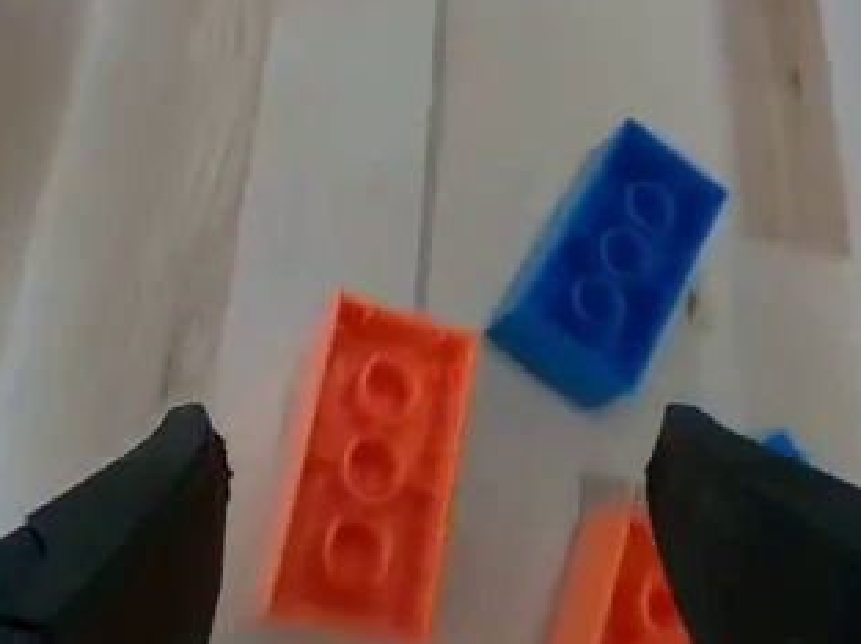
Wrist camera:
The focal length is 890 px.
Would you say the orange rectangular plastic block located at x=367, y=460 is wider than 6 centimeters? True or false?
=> false
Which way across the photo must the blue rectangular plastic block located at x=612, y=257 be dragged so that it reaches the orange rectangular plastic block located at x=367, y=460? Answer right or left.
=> left
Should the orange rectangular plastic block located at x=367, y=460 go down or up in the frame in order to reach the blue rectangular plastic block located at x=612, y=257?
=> up
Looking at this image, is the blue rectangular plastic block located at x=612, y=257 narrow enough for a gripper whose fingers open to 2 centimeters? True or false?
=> false
